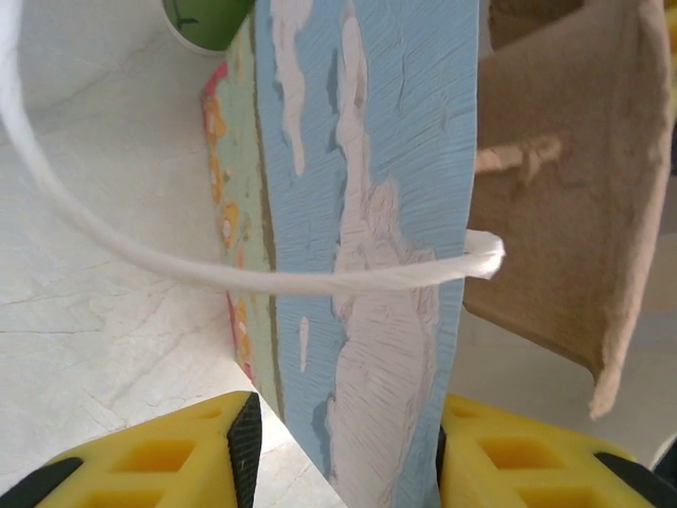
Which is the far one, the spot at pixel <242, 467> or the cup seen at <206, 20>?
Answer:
The more distant is the cup seen at <206, 20>.
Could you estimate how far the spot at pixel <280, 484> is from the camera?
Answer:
12.8in from the camera.
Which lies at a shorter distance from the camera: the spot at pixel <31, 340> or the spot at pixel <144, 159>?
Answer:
The spot at pixel <31, 340> is closest.
